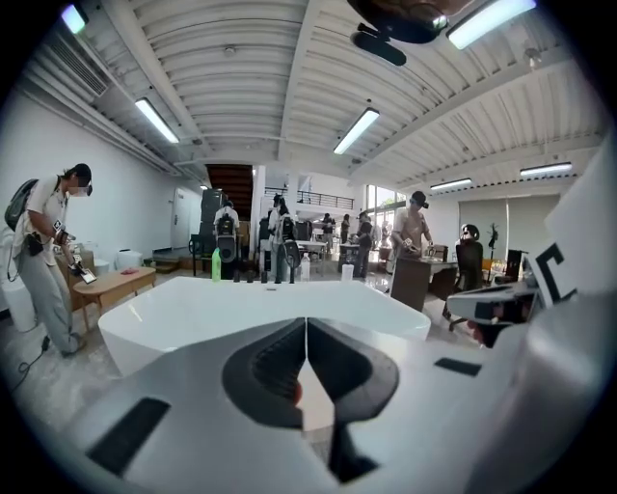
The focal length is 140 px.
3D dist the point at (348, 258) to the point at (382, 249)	123 cm.
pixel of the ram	Not in the image.
